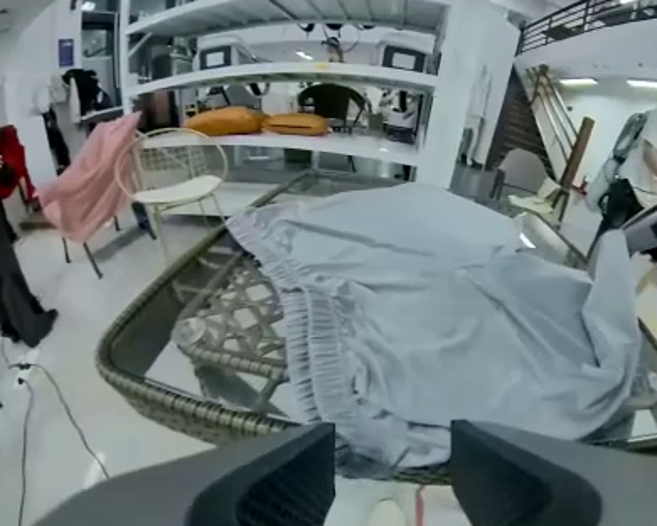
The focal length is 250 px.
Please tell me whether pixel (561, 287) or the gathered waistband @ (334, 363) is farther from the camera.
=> Pixel (561, 287), it's more distant.
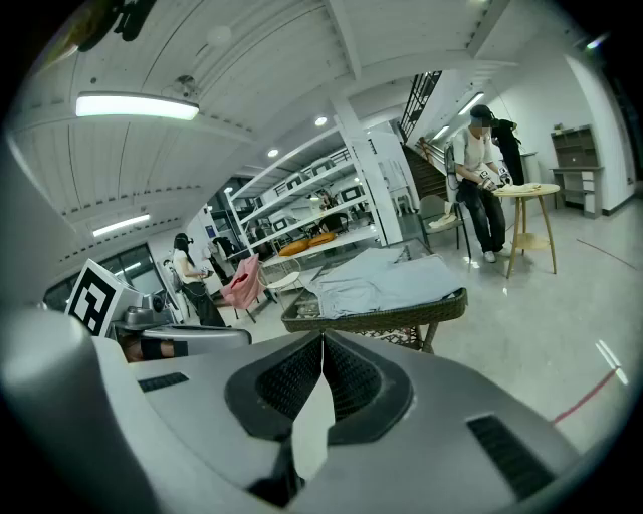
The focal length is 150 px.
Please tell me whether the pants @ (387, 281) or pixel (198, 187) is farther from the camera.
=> Pixel (198, 187), it's more distant.
